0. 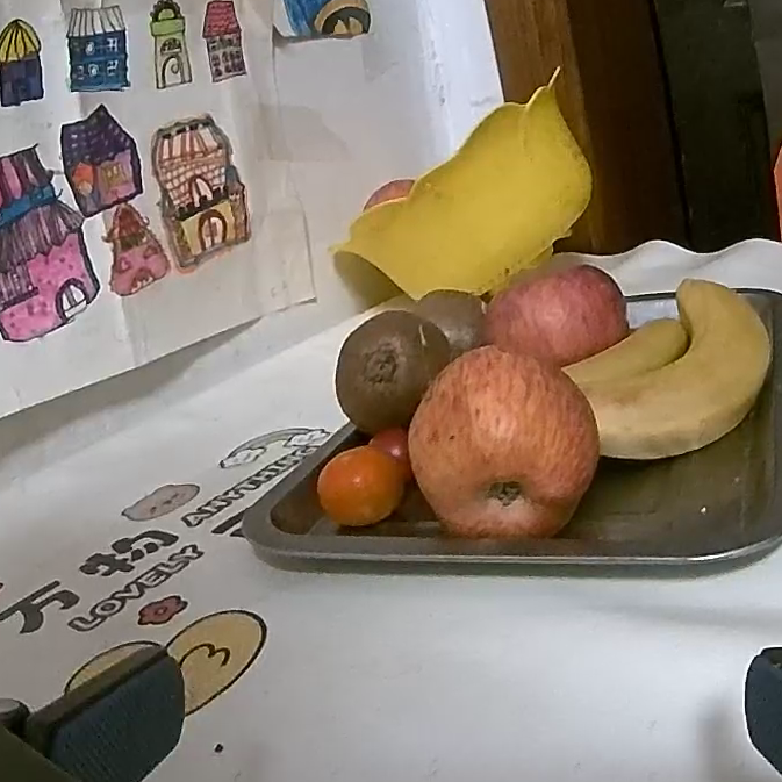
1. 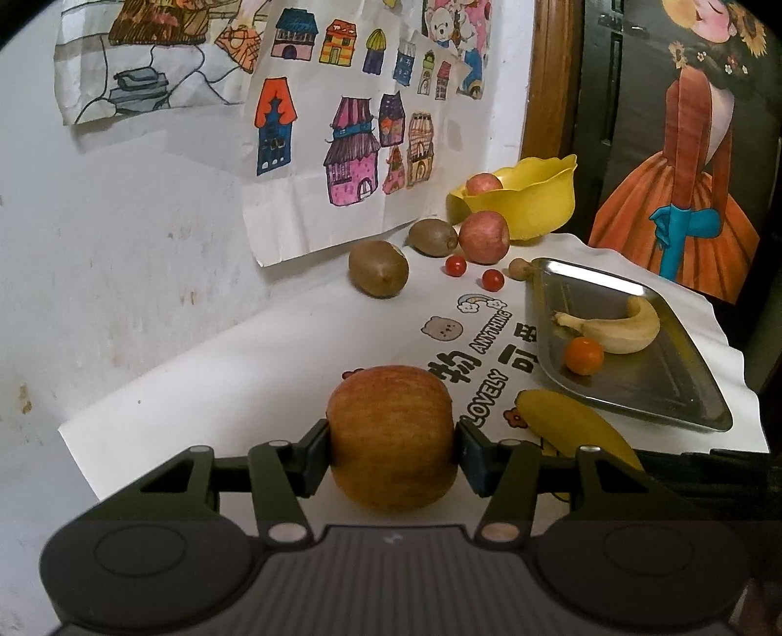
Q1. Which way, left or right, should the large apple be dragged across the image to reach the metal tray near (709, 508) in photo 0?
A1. right

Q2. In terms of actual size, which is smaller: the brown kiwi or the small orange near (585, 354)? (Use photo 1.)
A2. small orange

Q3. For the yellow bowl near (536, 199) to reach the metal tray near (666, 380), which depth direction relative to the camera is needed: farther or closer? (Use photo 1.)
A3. closer

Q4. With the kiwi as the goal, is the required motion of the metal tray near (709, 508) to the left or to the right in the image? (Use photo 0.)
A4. left

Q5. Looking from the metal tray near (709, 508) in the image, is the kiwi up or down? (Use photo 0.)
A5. up

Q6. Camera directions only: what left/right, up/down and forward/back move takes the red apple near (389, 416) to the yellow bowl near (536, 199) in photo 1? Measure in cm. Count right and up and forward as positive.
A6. [+20.4, +22.5, +33.3]

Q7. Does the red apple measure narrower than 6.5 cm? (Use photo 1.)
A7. Yes.

